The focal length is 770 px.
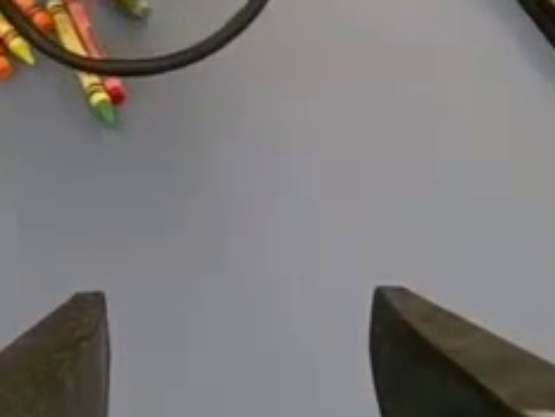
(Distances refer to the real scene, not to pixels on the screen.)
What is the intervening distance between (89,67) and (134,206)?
0.07 meters

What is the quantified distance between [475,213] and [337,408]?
136 mm

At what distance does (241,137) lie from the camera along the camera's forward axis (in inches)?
14.51

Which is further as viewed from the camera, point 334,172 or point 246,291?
point 334,172

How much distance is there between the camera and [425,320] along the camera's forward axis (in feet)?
0.31

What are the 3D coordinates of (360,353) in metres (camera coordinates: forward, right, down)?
(0.308, 0.031, 0.056)

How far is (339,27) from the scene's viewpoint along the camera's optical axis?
453 mm

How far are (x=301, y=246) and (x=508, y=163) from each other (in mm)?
137

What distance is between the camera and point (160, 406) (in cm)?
26.7

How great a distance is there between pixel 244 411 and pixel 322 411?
0.03m

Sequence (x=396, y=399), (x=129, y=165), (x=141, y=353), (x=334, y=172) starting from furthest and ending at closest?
(x=334, y=172)
(x=129, y=165)
(x=141, y=353)
(x=396, y=399)

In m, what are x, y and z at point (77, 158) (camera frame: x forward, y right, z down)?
(0.329, -0.087, -0.022)

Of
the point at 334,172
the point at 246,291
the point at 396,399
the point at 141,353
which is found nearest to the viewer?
the point at 396,399

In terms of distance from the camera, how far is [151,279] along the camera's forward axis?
300 millimetres

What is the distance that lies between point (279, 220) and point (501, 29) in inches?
9.36

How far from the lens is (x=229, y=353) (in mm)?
289

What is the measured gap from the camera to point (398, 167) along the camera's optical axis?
0.39 meters

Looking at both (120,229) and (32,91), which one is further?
(32,91)

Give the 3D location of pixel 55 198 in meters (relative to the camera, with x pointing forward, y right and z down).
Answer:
(0.311, -0.092, -0.004)

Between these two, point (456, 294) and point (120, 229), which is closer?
point (120, 229)

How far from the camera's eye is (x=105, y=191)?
0.32 meters

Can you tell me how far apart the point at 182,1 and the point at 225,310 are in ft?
0.66

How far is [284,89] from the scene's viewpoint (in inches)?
15.79
